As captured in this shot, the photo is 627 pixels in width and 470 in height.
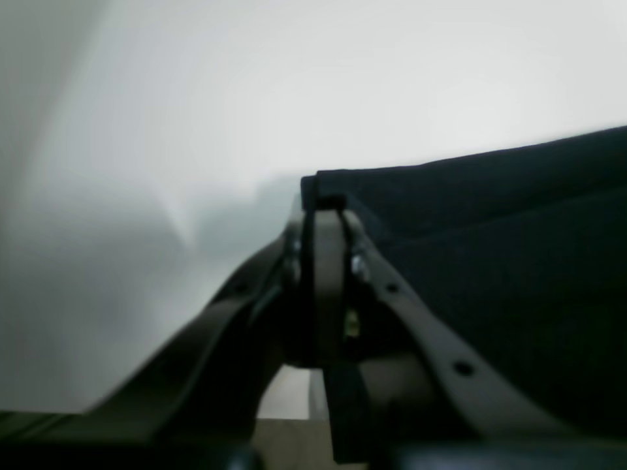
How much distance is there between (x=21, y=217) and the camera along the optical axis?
0.268 m

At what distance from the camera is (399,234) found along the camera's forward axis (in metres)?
0.205

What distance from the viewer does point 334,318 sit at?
99 mm

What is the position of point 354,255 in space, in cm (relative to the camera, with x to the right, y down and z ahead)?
(1.1, 0.6, 9.8)

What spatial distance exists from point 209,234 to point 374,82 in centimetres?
14.6

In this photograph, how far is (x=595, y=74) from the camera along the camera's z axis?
8.02 inches

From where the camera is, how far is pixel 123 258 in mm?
249

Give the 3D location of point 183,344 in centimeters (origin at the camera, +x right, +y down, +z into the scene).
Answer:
(-2.5, 2.1, 6.8)

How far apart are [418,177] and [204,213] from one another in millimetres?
140

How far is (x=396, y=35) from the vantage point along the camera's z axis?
223 millimetres

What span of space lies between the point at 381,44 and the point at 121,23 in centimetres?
18.3

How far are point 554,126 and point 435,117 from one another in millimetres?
69

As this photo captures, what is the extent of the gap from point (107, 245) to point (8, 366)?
130 mm

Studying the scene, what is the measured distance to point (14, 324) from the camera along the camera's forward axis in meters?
0.269

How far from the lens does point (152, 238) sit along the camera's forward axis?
0.802 feet

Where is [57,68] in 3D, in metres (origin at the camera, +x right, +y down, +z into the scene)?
(-0.188, -0.122, 0.262)

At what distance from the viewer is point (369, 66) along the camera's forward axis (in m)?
0.225

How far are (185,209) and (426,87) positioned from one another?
17.5cm
